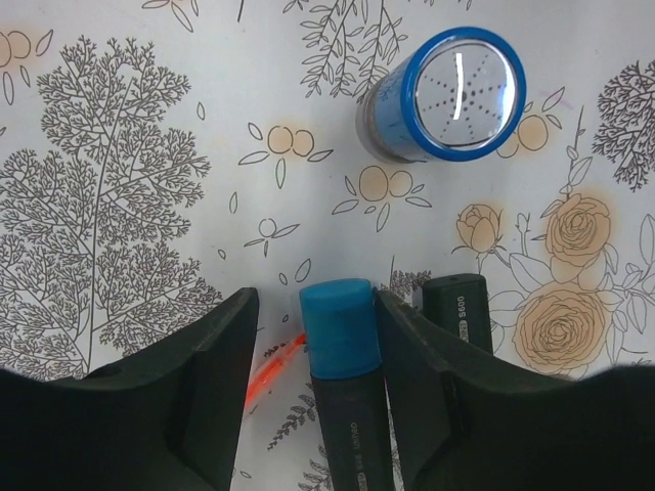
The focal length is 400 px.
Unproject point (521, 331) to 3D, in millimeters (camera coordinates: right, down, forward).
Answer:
(82, 34, 162)

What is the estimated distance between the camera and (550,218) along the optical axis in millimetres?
153

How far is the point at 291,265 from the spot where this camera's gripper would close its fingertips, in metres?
0.015

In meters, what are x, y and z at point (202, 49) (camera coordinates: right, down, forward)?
(-0.039, -0.067, 0.133)

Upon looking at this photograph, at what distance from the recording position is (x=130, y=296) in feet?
0.492

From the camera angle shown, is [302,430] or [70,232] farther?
[302,430]

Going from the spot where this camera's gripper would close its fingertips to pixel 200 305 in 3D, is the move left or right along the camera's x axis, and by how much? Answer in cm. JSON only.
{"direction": "left", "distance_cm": 4.4}

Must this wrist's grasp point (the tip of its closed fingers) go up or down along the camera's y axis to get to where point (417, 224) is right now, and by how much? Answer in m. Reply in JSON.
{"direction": "up", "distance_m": 0.027}

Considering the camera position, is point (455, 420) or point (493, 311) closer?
point (455, 420)

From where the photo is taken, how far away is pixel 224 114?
0.138 meters

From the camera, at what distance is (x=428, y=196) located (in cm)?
14.8

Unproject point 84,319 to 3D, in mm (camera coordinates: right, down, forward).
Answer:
(-89, 27, 151)

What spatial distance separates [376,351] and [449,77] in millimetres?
96

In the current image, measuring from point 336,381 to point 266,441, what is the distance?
1.90 inches

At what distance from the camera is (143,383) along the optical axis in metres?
0.062

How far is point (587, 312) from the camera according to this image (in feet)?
0.532

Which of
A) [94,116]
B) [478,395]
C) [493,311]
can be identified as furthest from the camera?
[493,311]

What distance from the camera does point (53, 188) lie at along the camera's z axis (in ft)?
0.459

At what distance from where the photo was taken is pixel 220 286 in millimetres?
151

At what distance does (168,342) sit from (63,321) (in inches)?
3.35

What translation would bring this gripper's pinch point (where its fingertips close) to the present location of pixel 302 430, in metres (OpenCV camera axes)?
(-0.006, 0.057, 0.017)

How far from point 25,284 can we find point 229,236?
7.8cm

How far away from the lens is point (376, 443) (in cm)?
15.3

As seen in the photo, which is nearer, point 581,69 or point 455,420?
point 455,420

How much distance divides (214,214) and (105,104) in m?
0.051

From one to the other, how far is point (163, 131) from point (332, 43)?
0.213 feet

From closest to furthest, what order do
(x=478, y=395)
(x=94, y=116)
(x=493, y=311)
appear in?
(x=478, y=395), (x=94, y=116), (x=493, y=311)
